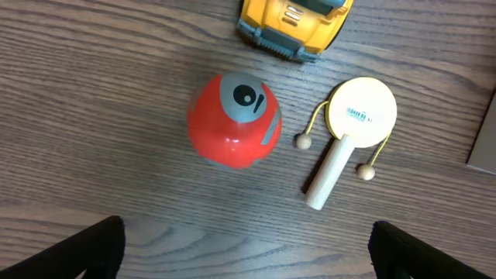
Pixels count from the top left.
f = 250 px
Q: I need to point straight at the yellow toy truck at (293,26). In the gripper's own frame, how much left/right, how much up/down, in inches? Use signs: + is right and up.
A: 1.0, 2.7
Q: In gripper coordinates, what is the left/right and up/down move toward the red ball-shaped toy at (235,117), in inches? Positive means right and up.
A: -0.3, 1.0
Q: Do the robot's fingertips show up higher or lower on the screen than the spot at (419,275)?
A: higher
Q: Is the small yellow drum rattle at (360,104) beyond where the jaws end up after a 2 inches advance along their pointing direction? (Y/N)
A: Y
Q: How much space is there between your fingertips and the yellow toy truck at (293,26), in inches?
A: 4.2
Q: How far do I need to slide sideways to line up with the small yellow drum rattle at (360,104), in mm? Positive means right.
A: 79
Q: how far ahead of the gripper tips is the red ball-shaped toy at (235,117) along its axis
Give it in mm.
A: 50
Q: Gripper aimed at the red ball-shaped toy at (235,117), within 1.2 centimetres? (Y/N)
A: N
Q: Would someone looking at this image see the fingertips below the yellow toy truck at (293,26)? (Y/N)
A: Y
